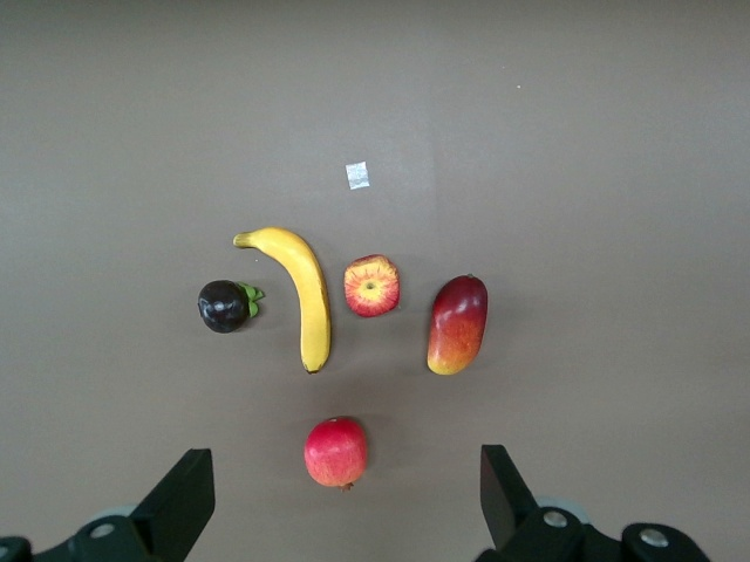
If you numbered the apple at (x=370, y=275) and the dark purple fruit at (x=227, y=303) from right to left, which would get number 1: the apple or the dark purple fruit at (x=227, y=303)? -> The apple
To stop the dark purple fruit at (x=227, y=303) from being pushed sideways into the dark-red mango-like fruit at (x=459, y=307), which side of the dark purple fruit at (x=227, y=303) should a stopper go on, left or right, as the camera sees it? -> Right
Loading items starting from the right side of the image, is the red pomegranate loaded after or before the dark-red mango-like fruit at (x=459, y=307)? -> After
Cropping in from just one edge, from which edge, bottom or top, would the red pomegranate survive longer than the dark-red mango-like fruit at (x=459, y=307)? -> Top
